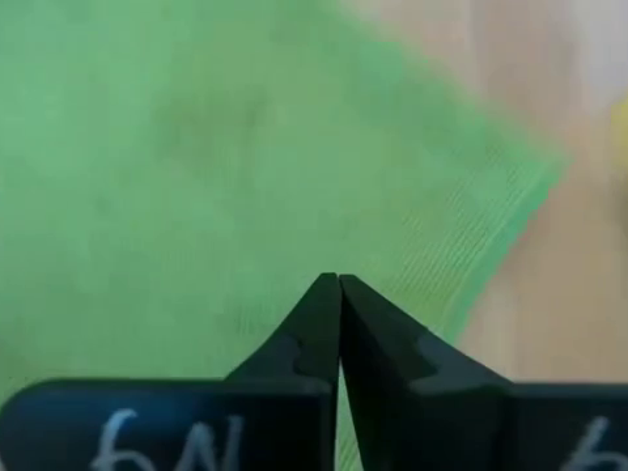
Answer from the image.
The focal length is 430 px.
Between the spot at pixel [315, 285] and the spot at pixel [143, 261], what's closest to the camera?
the spot at pixel [315, 285]

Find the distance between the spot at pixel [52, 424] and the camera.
3.3 cm

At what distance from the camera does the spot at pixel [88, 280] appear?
12.6 cm

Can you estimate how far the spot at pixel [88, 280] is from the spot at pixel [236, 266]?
4.5 cm

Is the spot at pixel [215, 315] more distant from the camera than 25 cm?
no

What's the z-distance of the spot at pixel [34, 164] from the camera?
13.4 cm

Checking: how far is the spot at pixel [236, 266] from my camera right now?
13.9 cm

